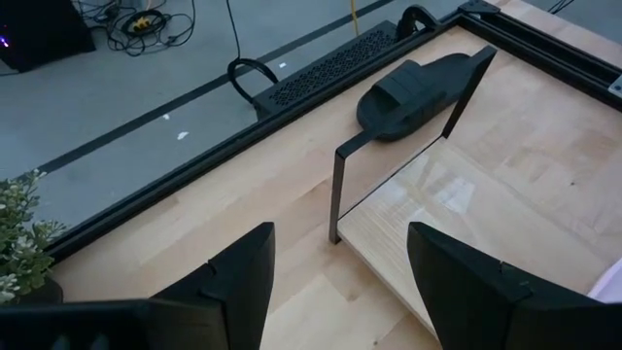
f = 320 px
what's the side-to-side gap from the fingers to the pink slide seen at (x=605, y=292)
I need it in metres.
0.278 metres right.

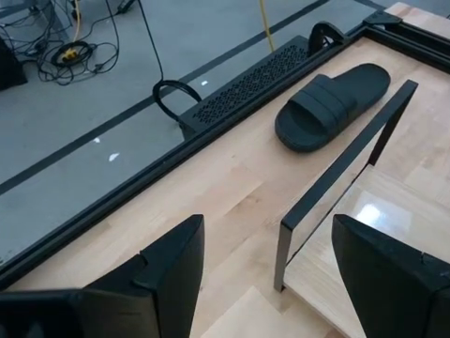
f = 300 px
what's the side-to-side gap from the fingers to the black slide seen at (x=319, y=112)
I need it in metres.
0.105 metres right.

